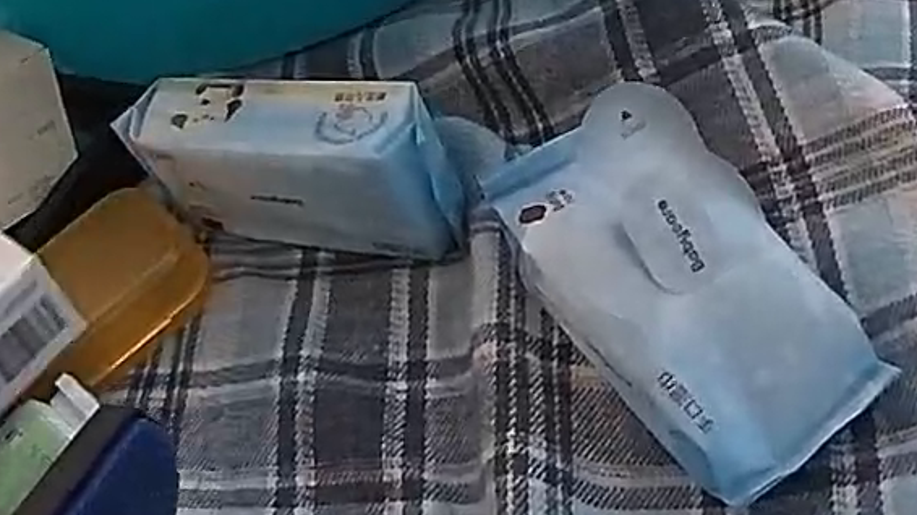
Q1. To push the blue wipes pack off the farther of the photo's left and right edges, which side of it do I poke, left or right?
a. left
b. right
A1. b

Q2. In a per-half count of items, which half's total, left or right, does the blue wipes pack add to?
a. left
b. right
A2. b

